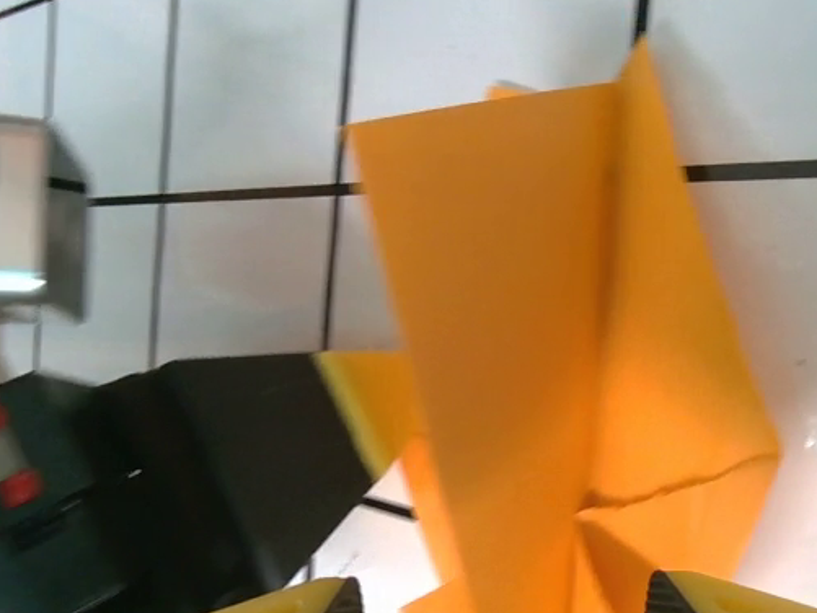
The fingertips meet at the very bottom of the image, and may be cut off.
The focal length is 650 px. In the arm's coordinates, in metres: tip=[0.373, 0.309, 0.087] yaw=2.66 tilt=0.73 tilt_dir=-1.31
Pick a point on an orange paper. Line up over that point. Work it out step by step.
Orange paper: at (594, 452)
Where the gripper would land: (656, 525)
Gap right in the image: about -0.017 m
Gap up in the image: about 0.017 m
Image right, in the arm's axes = (cos(yaw), sin(yaw)) = (cos(2.66), sin(2.66)) = (-0.886, 0.463)
Image up, in the arm's axes = (-sin(yaw), cos(yaw)) = (-0.463, -0.886)
Move = gap right * image right + gap up * image up = -0.017 * (-0.886, 0.463) + 0.017 * (-0.463, -0.886) = (0.007, -0.023) m
Goal = tip + move = (0.373, 0.309) + (0.007, -0.023) = (0.380, 0.286) m
Distance to move = sqrt(0.007^2 + (-0.023)^2) = 0.024 m
Lined up before the move (within 0.02 m)? 0.024 >= 0.02, so no
